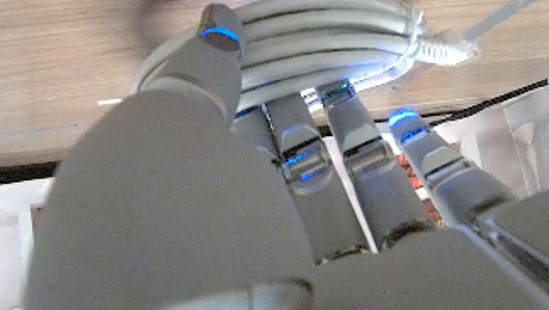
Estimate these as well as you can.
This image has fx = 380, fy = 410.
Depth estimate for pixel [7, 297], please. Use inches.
21.5 in
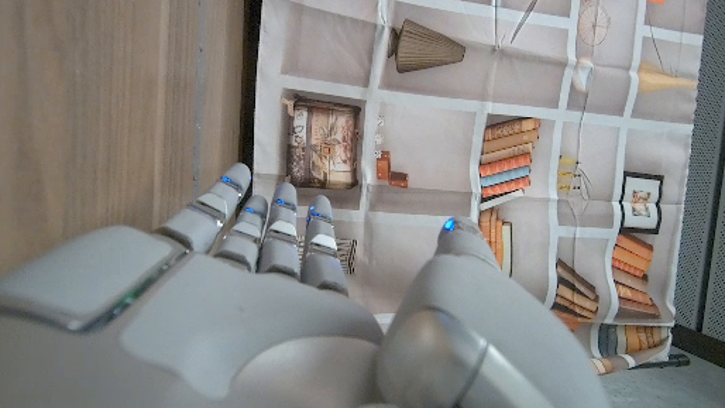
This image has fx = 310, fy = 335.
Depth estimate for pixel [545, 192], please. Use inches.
23.6 in
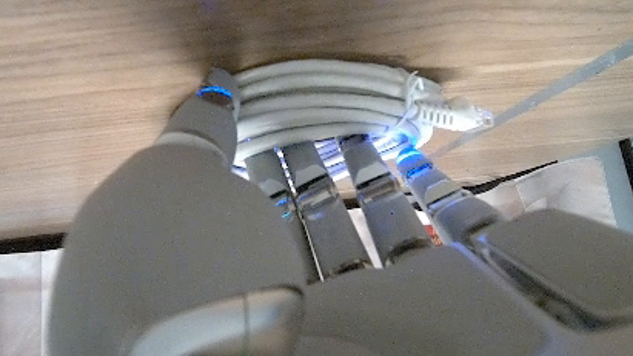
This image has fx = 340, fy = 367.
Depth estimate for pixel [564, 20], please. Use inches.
5.1 in
